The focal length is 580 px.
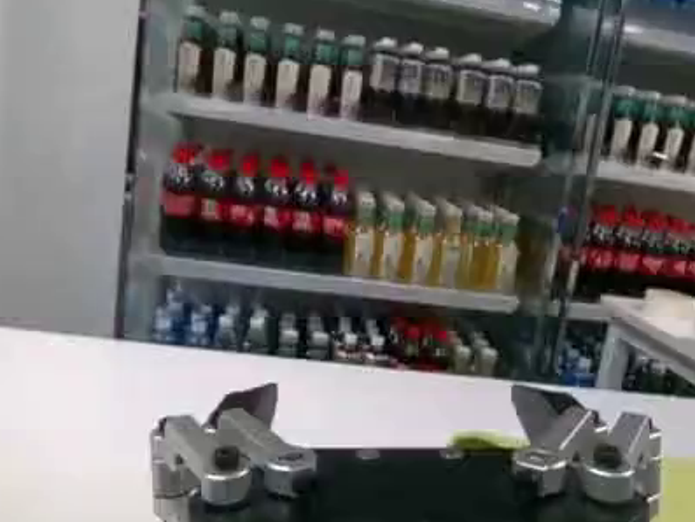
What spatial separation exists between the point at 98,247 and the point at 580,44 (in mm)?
1514

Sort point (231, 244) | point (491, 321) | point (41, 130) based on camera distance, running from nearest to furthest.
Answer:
point (231, 244) → point (491, 321) → point (41, 130)

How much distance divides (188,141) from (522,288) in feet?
3.192

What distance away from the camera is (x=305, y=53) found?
1320mm

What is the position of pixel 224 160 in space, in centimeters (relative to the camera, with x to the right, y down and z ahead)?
(-28.9, -23.9, 137.8)

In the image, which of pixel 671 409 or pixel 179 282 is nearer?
pixel 671 409

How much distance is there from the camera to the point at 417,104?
137.9 centimetres

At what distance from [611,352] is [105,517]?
1188 millimetres

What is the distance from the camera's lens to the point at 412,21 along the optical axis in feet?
5.035

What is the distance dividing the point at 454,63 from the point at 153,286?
89.6cm

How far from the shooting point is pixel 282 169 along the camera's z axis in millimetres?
1371

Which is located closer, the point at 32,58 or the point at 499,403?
the point at 499,403

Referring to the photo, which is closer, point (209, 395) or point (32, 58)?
point (209, 395)

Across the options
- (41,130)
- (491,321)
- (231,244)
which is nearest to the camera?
(231,244)

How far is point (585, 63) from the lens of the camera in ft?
4.067

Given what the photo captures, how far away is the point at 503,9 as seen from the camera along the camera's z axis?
1.355m

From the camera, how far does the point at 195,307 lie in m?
1.480

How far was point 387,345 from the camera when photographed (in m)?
1.434

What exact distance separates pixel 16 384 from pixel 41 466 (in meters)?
0.138

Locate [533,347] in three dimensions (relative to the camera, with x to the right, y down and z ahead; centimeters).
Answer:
(44.2, 20.6, 136.1)

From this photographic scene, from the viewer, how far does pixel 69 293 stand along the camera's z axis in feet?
6.211

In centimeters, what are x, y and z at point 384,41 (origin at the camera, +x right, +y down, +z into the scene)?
(8.8, -51.9, 135.5)

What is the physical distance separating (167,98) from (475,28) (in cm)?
81.1
